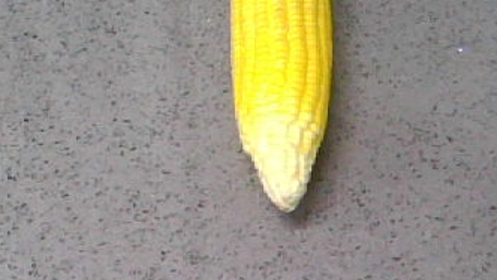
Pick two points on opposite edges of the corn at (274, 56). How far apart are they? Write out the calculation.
Physical size ≈ 4.5 cm
Opposite edges: (232, 56), (331, 56)
Size in pixels = 331 − 232 = 99 px
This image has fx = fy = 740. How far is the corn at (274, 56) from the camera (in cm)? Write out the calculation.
Depth = focal length × physical size ÷ size in pixels = 740 × 4.5 ÷ 99 = 33.6 cm
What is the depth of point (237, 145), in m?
0.349
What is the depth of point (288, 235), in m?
0.317
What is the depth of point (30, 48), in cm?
39.1
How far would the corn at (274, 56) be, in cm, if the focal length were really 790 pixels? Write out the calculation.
Depth = focal length × physical size ÷ size in pixels = 790 × 4.5 ÷ 99 = 35.9 cm
